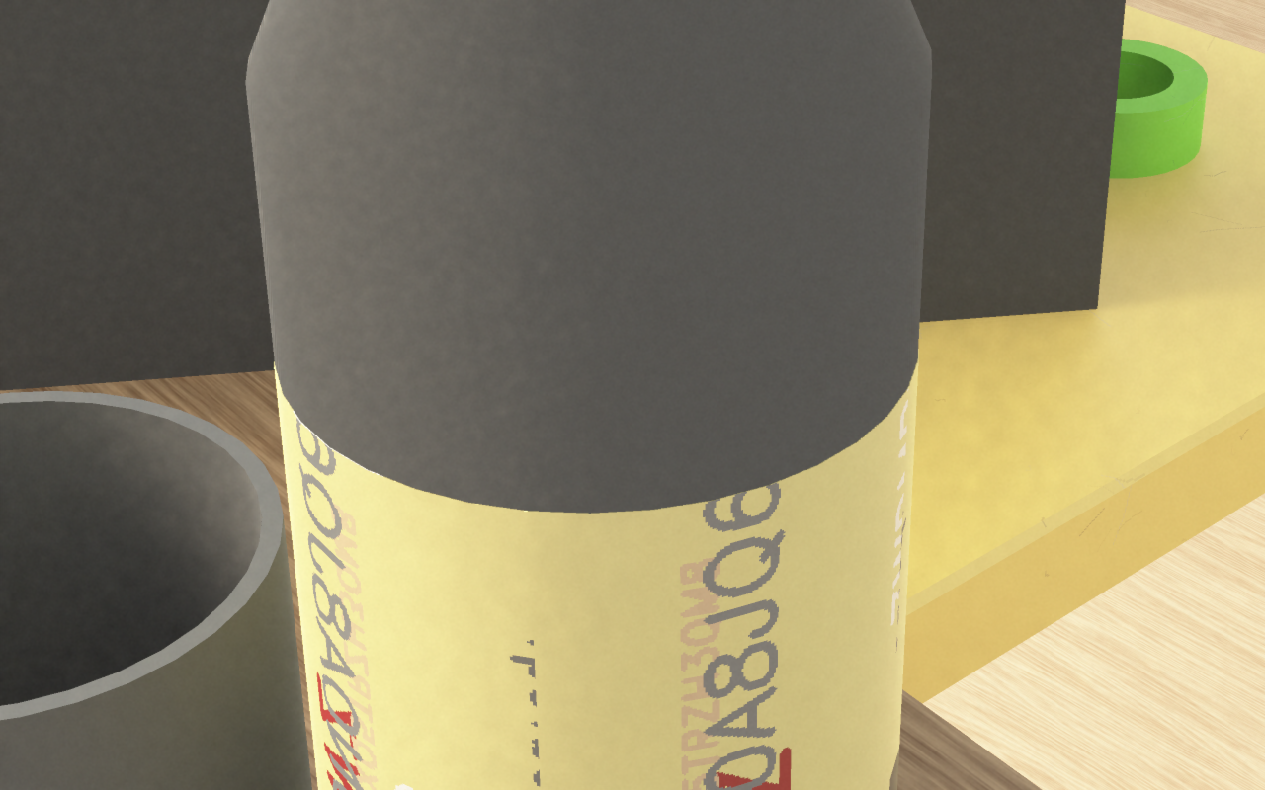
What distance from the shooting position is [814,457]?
0.896 ft

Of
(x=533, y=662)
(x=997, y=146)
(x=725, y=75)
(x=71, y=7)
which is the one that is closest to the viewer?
(x=725, y=75)

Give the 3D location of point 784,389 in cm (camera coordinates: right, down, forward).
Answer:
(1.6, -0.1, 26.6)

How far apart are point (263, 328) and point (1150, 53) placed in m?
0.264

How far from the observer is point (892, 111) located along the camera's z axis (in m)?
0.263

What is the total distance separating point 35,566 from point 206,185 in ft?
0.572

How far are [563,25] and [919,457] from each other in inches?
12.55

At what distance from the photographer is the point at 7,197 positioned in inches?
21.97

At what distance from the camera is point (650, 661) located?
0.277 meters

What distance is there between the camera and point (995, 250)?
0.595m

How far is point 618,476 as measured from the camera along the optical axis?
26.4cm

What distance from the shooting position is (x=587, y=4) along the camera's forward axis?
9.65 inches

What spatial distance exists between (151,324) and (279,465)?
52 mm

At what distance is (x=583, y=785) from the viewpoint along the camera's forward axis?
286 millimetres

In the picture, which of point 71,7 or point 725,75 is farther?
point 71,7

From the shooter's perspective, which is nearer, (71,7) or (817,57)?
(817,57)

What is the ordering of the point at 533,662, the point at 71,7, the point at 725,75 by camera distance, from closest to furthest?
1. the point at 725,75
2. the point at 533,662
3. the point at 71,7

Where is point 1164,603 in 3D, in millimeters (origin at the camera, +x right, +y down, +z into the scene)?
(339, 133, 1607)

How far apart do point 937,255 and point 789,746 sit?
12.45 inches

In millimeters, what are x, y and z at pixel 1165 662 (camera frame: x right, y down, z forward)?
(329, 165, 1555)

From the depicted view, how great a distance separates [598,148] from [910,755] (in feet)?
0.795

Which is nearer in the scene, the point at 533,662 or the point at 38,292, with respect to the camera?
the point at 533,662

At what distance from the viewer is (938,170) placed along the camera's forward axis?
583 mm
